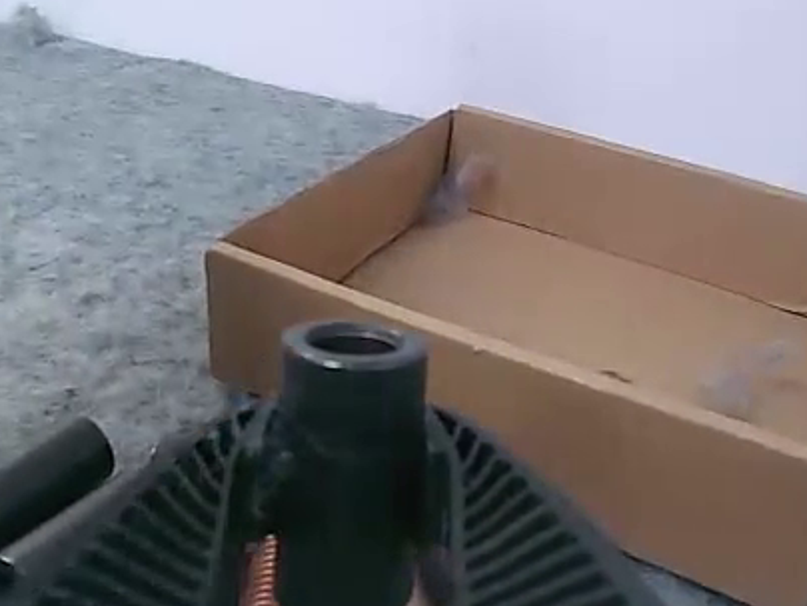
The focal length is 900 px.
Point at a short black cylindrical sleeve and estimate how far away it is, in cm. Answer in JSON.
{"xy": [348, 523], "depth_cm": 11.1}
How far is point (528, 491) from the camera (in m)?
0.099
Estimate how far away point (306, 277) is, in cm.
22.1
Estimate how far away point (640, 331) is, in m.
0.300
